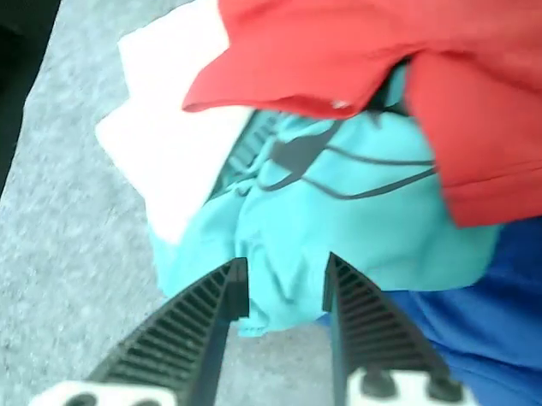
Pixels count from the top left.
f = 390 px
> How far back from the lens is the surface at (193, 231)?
21.8 centimetres
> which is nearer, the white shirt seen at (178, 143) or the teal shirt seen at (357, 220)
the teal shirt
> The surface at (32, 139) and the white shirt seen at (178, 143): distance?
16.5 centimetres
